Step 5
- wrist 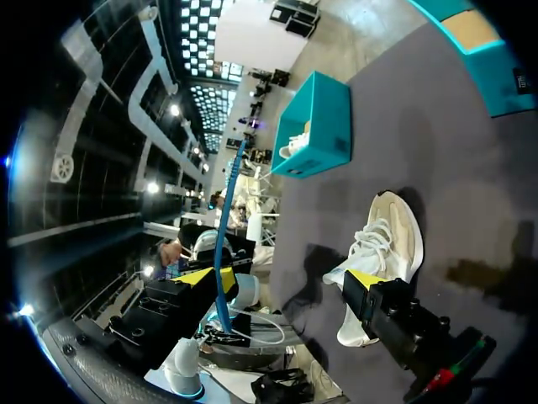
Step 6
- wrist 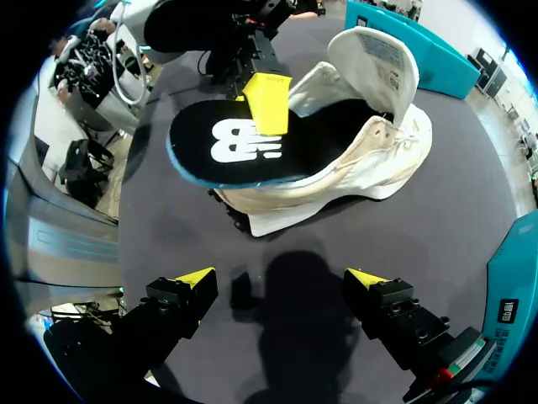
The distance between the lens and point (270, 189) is 4.5 in.
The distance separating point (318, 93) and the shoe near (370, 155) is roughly 2.9 in.
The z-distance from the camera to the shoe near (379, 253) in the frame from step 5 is 8.9 in.
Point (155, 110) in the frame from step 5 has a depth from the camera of 177.9 in.
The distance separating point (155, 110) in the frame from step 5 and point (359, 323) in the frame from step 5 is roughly 288.6 in.
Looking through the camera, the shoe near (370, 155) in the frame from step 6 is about 4.4 in away.
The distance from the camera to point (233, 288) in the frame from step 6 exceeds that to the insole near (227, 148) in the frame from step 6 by 3.7 in.
